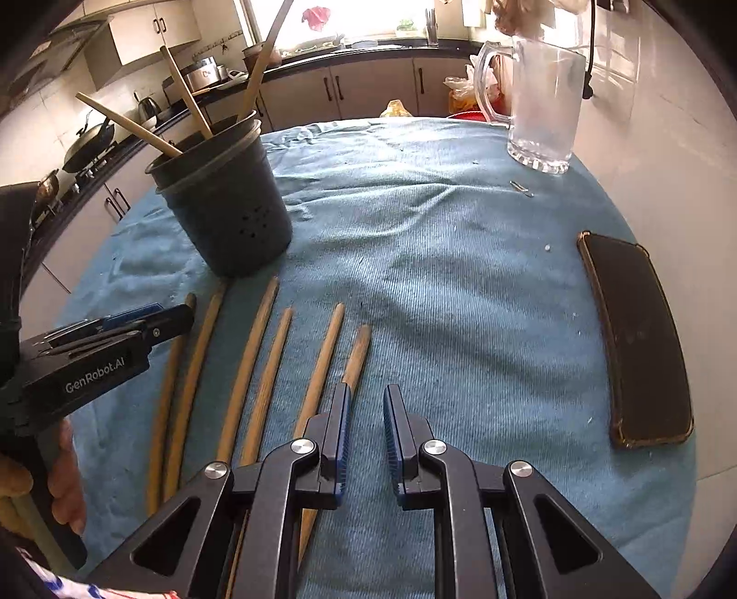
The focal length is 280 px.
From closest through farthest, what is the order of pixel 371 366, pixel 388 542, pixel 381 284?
pixel 388 542, pixel 371 366, pixel 381 284

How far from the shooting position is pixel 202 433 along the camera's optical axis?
133mm

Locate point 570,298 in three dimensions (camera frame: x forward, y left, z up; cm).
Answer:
(14.6, -13.3, 1.3)

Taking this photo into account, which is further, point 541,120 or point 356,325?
point 541,120

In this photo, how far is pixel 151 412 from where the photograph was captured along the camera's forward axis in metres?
0.142

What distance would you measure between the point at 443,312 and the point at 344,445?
9.8 centimetres

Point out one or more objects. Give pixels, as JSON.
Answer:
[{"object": "dark phone-like case", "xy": [636, 341]}, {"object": "glass mug", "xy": [544, 106]}]

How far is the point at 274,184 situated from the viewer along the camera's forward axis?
174 mm

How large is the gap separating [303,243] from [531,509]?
20.3cm

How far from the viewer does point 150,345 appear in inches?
5.09

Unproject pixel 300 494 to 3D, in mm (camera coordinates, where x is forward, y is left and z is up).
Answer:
(63, 17, -47)

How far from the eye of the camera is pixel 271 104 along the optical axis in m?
1.044

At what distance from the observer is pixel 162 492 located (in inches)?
4.44

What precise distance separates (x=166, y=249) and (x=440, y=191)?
274 mm

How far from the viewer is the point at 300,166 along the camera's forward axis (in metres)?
0.280

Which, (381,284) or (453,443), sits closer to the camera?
(453,443)

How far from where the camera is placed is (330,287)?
6.93 inches

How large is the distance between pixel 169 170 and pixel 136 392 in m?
0.153
